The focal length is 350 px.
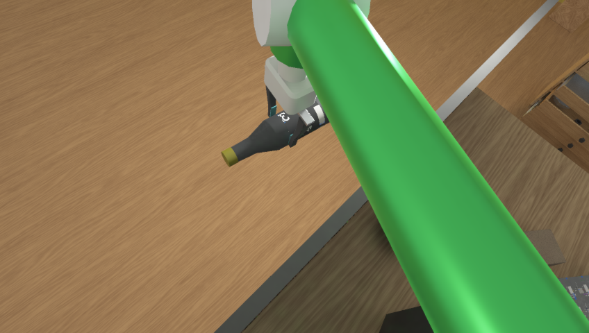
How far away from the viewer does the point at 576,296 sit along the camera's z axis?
37.64 inches

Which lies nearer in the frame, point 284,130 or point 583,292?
point 284,130

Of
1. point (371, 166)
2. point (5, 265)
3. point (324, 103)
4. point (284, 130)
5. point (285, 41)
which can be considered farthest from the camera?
point (5, 265)

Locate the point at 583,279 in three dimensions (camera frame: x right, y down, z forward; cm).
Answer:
(80.7, 31.7, 98.5)

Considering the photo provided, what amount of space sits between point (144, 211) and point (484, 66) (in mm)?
1379

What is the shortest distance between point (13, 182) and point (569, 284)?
201.4 centimetres

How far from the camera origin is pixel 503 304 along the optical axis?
0.169 m

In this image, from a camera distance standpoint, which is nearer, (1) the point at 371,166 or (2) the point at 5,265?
(1) the point at 371,166

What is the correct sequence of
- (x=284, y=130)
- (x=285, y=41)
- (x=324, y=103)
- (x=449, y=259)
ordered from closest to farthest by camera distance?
(x=449, y=259)
(x=324, y=103)
(x=285, y=41)
(x=284, y=130)

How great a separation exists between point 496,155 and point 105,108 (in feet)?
5.616

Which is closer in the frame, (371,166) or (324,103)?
(371,166)

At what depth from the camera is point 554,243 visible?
3.293 ft

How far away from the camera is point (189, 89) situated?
6.147 ft

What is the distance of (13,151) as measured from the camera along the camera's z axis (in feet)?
5.044

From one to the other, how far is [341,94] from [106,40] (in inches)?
81.03

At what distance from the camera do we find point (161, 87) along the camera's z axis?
1845 millimetres

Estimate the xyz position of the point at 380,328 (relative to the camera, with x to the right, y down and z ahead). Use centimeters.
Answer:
(21.2, 39.7, 86.5)

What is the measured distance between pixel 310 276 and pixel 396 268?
24.0cm

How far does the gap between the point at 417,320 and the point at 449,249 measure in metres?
0.614

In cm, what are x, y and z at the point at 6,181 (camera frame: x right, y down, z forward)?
(-120.2, 6.2, 147.4)

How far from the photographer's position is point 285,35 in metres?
0.353

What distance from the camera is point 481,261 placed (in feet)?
0.591

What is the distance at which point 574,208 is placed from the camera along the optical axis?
1167 millimetres
